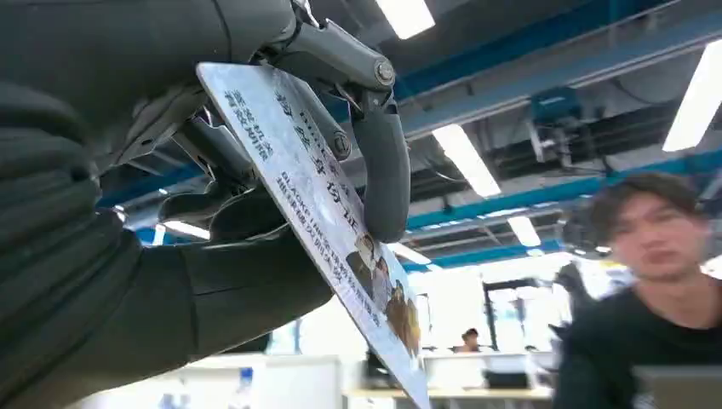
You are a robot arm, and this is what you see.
The spot at (295, 360) — depth, in inches?

22.6 inches

